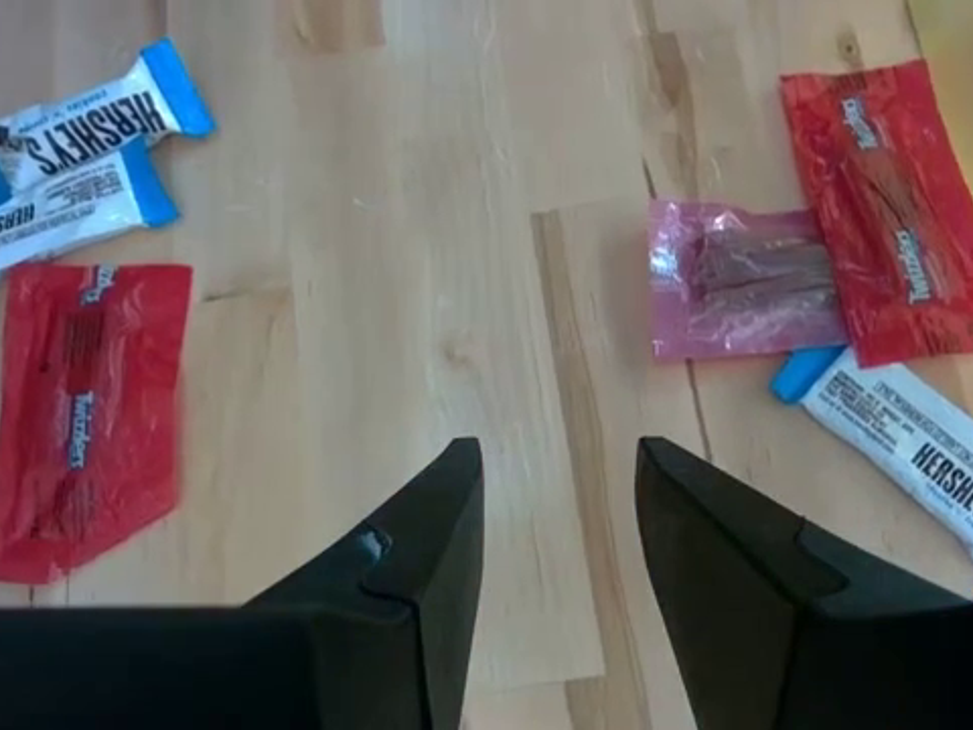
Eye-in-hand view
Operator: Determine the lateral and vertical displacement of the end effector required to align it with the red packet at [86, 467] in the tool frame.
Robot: Left by 15.3 cm, then down by 5.3 cm.
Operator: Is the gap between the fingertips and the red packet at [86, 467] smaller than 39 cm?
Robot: Yes.
